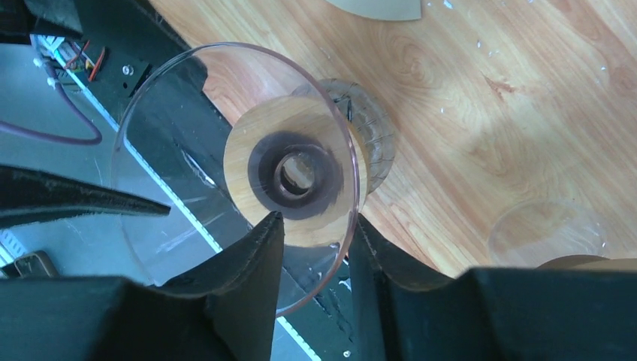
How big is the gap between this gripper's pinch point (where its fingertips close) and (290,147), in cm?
6.7

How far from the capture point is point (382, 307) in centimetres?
5.9

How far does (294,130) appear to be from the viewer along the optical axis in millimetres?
197

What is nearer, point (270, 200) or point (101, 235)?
point (270, 200)

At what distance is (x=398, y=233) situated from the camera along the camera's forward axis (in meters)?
0.311

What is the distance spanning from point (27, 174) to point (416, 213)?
0.273m

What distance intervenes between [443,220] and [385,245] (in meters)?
0.216

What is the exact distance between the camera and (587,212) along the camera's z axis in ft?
0.825

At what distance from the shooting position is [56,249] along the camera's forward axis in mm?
516

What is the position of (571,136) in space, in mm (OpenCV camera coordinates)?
(193, -32, 240)

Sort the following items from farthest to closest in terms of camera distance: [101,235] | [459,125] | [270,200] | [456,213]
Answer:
[101,235] → [456,213] → [459,125] → [270,200]

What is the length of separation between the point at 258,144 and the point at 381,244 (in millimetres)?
128

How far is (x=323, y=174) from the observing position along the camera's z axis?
20.1 centimetres

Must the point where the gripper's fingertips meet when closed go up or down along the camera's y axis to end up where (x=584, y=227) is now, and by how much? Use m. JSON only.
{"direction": "down", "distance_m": 0.021}

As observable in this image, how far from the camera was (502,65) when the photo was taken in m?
0.241

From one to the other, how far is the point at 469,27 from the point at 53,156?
1.745 feet

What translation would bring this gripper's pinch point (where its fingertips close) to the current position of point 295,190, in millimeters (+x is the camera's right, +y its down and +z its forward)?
(-7, -10, 67)

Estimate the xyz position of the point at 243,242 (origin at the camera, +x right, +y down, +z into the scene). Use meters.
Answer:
(-0.023, 0.020, 0.102)

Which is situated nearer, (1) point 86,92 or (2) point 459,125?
(2) point 459,125

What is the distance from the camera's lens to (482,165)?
267 mm

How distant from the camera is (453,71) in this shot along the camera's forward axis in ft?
0.831

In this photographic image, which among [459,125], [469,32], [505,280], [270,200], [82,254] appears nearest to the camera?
[505,280]

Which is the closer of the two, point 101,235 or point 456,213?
point 456,213

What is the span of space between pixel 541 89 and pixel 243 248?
25.2cm

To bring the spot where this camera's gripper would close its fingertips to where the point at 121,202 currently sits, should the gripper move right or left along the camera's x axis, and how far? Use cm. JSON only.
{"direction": "left", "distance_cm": 6.8}

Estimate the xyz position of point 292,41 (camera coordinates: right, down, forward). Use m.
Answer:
(-0.020, -0.122, 0.288)

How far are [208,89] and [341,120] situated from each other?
19.7 centimetres
